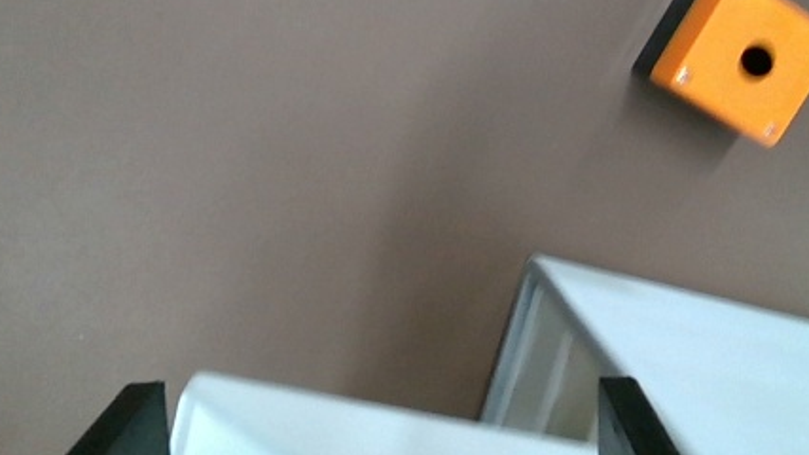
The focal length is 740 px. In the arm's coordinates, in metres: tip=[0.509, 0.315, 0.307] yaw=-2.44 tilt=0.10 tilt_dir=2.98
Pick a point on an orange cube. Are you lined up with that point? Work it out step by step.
Orange cube: pixel (743, 52)
Spot straight below the gripper: (376, 124)
Offset right in the image ≈ 0.215 m
Offset up in the image ≈ 0.048 m
Image right, in the arm's axes = (cos(yaw), sin(yaw)) = (cos(-2.44), sin(-2.44)) = (-0.764, -0.645)
Image up, in the arm's axes = (-sin(yaw), cos(yaw)) = (0.645, -0.764)
Move = offset right × image right + offset up × image up = 0.215 × (-0.764, -0.645) + 0.048 × (0.645, -0.764) = (-0.133, -0.175) m
New position = tip + move = (0.509, 0.315) + (-0.133, -0.175) = (0.376, 0.140) m
Length of the move = √((-0.133)² + (-0.175)²) = 0.220 m
Lined up (within 0.02 m)? 0.220 ≥ 0.02, so no
